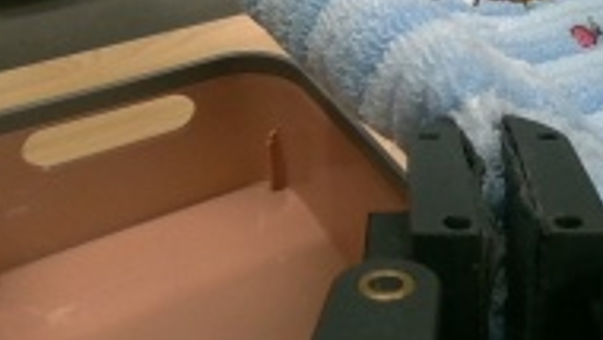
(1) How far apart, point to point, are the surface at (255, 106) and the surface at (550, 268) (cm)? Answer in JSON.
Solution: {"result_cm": 31.9}
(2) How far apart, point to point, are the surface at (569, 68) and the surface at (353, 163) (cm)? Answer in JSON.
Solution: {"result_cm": 16.5}
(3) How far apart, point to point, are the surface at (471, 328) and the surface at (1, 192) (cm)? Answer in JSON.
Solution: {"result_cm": 32.3}
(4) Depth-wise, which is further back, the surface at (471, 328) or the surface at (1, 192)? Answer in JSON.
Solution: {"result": "surface at (1, 192)"}
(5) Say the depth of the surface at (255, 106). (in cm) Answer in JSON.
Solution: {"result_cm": 38.7}
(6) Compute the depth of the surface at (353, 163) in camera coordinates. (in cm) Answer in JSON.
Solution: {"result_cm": 33.1}
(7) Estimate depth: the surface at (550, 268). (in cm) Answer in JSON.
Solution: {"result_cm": 7.6}
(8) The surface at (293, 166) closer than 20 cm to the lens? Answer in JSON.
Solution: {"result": false}
